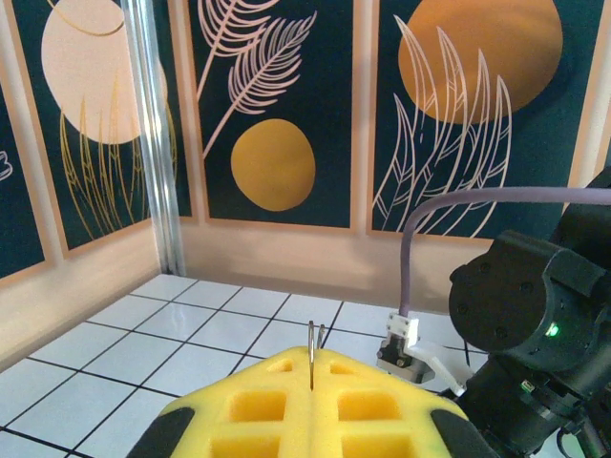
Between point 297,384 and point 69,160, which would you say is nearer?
point 297,384

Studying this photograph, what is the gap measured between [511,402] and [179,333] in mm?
481

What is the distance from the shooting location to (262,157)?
743mm

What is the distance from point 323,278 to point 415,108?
1.207 feet

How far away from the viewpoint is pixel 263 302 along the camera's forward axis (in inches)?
26.80

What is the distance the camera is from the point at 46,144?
578 mm

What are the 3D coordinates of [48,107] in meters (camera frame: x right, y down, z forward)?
(-0.393, -0.190, 0.575)

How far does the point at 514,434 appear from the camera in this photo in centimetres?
24.4

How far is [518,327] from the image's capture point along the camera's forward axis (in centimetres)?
19.1

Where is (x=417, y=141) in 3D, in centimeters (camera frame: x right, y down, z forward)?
(19.6, -15.4, 64.7)

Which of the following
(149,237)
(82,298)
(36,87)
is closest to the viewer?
(36,87)

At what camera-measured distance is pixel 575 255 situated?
19.4 centimetres

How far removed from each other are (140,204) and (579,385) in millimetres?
771

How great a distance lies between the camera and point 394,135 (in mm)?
655

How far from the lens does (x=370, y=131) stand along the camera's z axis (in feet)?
2.184

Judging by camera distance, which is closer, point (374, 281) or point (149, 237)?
point (374, 281)

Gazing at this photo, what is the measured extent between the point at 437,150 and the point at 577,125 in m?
0.203
